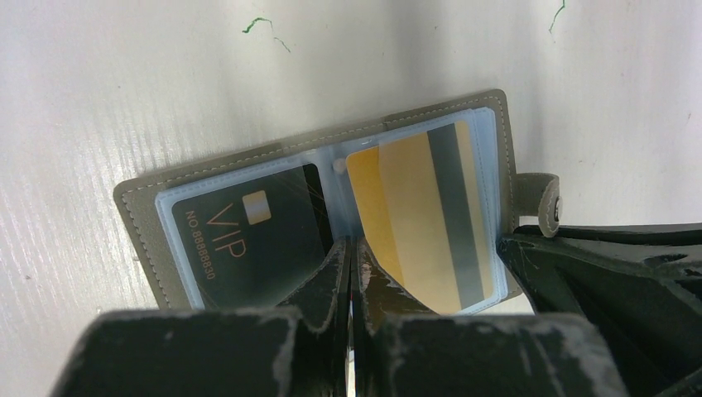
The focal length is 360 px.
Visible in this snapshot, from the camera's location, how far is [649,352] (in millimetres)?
105

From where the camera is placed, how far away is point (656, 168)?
0.199m

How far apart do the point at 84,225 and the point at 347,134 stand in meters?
0.101

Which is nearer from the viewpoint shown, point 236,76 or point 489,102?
point 236,76

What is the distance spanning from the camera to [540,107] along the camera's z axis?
171 mm

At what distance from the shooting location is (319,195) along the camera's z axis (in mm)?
139

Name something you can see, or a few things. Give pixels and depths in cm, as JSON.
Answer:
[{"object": "dark VIP card", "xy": [248, 236], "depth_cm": 13.4}, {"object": "grey wallet", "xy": [139, 217], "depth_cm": 13.1}, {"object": "gold card", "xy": [422, 215], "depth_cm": 15.0}]

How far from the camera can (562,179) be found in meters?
0.182

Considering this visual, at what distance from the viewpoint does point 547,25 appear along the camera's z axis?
0.164 metres

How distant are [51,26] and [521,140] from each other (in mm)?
188

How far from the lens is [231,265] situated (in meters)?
0.134

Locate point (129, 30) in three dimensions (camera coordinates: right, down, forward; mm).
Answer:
(-77, -58, 120)

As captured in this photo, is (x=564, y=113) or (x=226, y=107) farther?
(x=564, y=113)

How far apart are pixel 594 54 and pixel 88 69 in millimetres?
216

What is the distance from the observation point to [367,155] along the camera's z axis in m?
0.138

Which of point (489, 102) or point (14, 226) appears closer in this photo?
point (14, 226)

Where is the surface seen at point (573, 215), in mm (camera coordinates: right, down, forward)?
(115, 8, 188)

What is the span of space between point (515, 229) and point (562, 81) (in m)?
0.076
